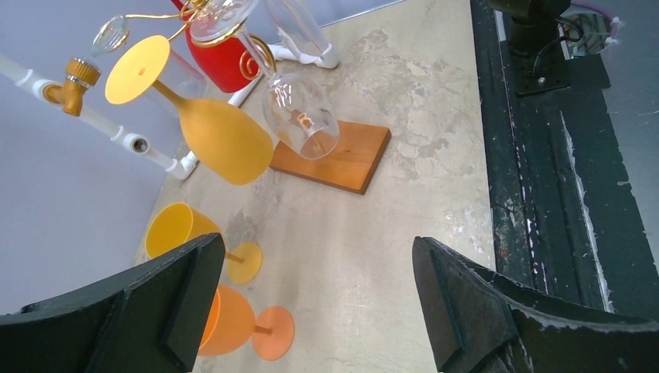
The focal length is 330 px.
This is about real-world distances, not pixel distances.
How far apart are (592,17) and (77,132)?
911 millimetres

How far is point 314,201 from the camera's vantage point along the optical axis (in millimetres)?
572

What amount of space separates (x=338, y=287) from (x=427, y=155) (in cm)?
24.3

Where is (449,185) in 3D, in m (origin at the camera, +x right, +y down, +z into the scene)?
(0.167, -0.006, 0.485)

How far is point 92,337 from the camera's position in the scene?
0.069m

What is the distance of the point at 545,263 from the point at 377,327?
21.8 centimetres

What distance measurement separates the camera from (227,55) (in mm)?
469

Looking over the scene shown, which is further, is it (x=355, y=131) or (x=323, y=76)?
(x=323, y=76)

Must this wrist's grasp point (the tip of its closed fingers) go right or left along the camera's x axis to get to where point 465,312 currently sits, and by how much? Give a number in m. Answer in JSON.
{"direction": "right", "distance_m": 0.044}

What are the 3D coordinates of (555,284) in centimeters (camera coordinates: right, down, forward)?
(25.0, 10.7, 37.4)

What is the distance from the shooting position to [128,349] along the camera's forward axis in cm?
8.1

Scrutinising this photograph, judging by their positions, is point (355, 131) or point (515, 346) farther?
point (355, 131)

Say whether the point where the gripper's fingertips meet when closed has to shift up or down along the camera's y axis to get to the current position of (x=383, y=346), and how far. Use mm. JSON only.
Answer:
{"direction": "down", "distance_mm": 174}

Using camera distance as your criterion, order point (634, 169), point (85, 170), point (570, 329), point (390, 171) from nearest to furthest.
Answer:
point (570, 329) → point (634, 169) → point (390, 171) → point (85, 170)

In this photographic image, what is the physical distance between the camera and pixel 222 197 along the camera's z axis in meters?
0.675

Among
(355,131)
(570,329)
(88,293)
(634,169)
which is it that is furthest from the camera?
(355,131)

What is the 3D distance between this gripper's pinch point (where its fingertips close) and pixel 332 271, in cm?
36.3

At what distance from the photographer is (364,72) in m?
0.670

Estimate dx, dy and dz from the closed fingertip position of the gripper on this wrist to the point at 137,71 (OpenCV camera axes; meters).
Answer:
(-0.165, -0.127, 0.142)

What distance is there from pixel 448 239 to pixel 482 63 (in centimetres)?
31.6

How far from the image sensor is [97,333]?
0.230 feet

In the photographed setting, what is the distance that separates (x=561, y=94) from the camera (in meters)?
0.470

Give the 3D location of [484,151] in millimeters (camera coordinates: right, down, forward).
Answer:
(219, -56, 487)

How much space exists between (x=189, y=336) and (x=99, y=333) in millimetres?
48

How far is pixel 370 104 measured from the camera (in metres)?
0.624

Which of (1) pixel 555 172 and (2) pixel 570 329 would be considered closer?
(2) pixel 570 329

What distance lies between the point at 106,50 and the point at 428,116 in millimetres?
450
